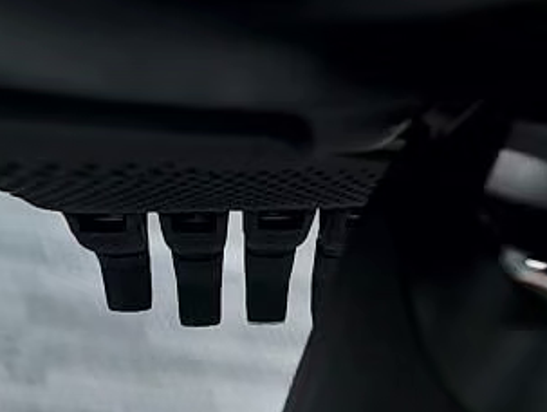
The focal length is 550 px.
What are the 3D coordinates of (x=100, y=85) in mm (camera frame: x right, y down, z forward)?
(-18, -12, 56)

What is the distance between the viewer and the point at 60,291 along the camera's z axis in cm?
62.2

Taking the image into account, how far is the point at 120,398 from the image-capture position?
0.585m

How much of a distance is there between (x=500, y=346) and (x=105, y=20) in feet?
0.156

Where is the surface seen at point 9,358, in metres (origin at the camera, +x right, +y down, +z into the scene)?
(-0.296, 0.171, 0.582)

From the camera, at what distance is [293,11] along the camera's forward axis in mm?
49

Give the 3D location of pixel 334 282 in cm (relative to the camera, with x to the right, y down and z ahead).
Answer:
(0.8, 1.0, 7.3)

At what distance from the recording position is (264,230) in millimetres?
126

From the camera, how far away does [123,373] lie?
59.6cm

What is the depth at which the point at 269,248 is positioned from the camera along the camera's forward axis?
0.448 ft

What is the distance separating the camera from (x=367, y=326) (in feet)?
0.206

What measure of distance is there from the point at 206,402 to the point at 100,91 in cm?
59.3

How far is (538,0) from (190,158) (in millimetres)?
40

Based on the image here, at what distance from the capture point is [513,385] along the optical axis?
0.053 metres

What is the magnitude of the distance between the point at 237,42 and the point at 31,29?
19mm

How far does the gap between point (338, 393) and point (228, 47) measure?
0.136 feet

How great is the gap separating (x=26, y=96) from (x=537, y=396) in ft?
0.194

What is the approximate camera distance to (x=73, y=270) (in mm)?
635
